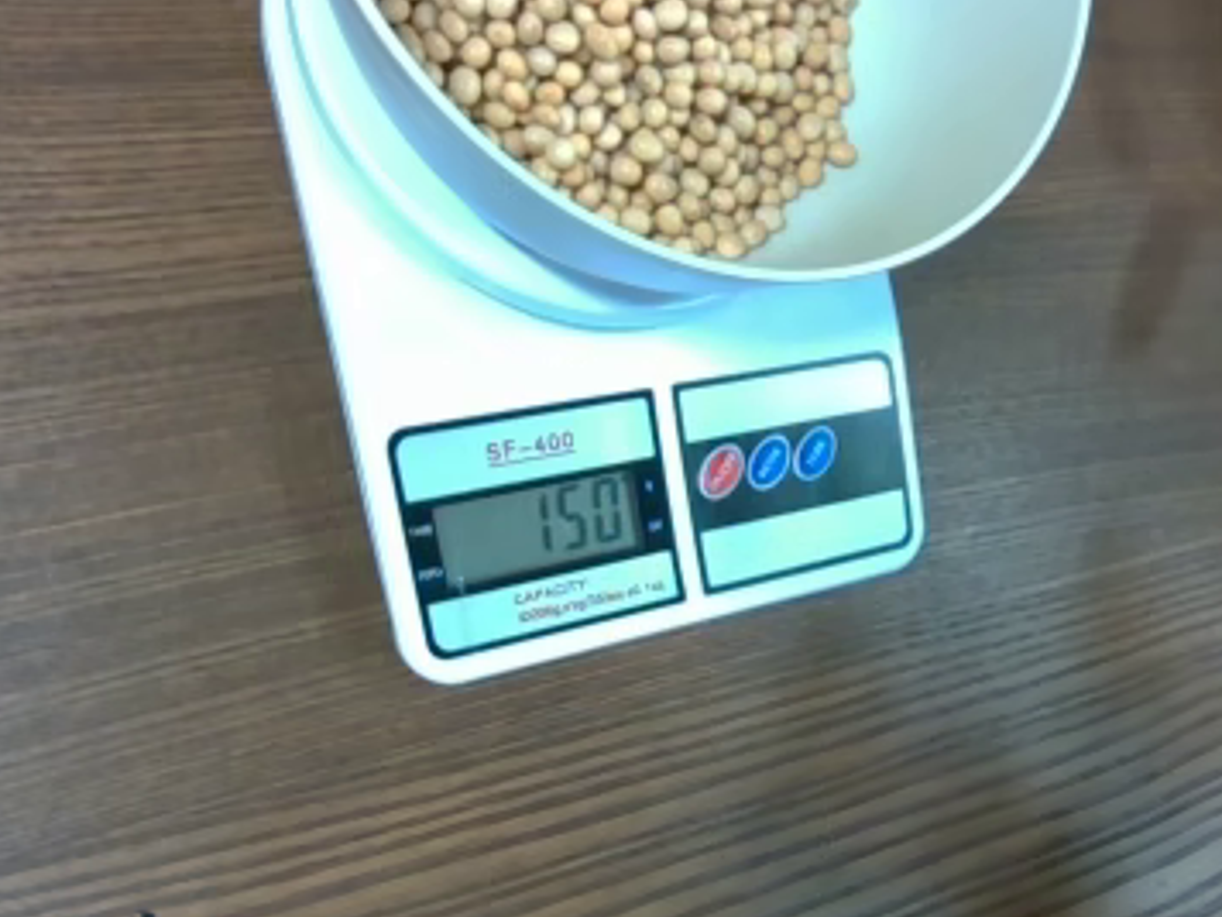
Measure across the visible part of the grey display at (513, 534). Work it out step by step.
Real span ≈ 5.1 cm
Opposite edges: (439, 550), (637, 508)
Span in pixels = √((637 - 439)² + (550 - 508)²) = 202 px
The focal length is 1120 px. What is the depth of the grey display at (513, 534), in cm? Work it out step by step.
Distance from the camera = focal length · real span / span in pixels = 1120 · 5.1 / 202 = 28.3 cm
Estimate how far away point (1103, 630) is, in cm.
37.0
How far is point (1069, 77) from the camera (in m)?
0.233
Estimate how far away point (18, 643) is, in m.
0.244
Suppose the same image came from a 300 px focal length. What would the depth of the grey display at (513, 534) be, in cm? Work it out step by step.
Distance from the camera = focal length · real span / span in pixels = 300 · 5.1 / 202 = 7.6 cm
